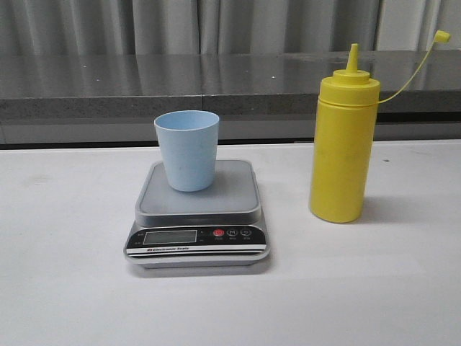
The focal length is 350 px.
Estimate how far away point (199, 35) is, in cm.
119.5
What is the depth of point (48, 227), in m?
0.428
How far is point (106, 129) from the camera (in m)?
0.664
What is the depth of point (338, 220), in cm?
42.3
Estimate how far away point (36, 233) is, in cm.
41.5
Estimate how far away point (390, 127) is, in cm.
68.2
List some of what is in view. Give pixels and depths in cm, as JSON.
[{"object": "grey curtain", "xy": [91, 27], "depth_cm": 120.2}, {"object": "grey stone counter ledge", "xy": [409, 83], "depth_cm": 122.7}]
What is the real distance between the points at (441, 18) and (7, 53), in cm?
147.0
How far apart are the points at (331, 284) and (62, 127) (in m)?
0.558
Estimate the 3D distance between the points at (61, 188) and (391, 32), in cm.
114.3
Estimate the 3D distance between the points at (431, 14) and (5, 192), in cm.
129.6
